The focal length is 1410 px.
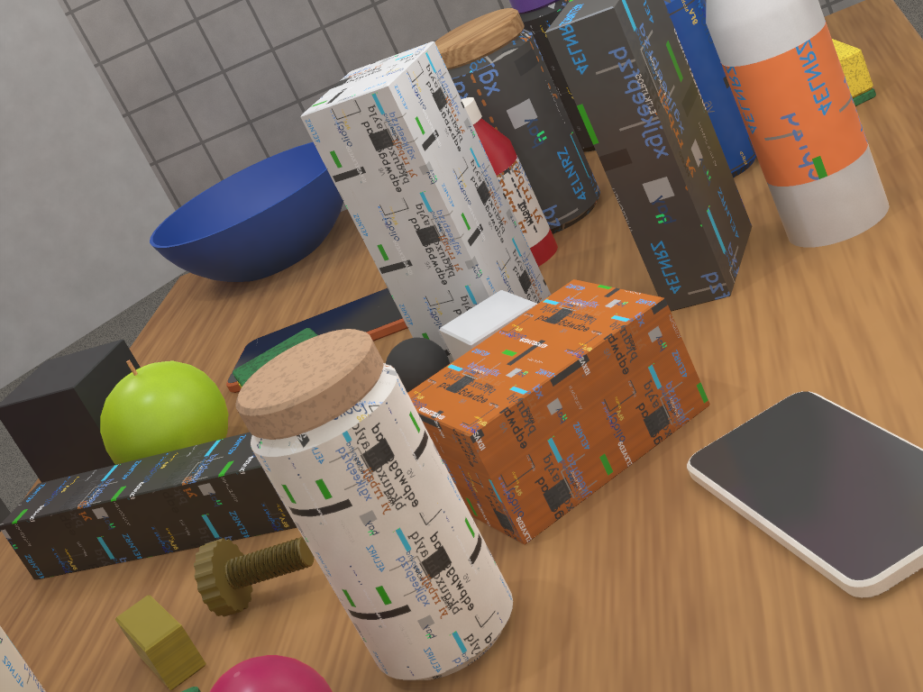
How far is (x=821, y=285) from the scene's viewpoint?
76.3cm

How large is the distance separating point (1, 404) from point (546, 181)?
407 mm

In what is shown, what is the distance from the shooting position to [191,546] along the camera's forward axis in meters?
0.814

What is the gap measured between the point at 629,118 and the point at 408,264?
16.6 cm

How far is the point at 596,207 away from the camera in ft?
3.363

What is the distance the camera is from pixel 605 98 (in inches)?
29.94

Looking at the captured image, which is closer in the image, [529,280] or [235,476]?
[235,476]

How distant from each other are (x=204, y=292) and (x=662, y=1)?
1.976ft

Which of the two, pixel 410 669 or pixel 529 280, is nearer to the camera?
pixel 410 669

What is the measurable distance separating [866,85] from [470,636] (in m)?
0.559

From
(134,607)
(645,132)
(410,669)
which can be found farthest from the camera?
(645,132)

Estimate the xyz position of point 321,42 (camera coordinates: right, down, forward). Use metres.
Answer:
(-0.133, -0.288, 1.342)

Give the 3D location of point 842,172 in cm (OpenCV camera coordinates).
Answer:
(21.1, -9.6, 78.4)

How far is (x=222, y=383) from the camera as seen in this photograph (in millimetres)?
1044

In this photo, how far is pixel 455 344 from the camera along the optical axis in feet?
2.650

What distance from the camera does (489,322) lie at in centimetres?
79.5

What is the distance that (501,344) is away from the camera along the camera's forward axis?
71.2cm
